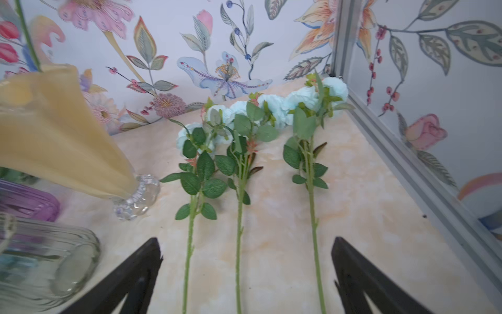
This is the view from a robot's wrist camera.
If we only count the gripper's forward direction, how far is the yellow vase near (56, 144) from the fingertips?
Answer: 12cm
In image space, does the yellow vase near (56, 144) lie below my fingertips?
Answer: no
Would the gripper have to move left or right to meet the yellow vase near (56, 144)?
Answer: left
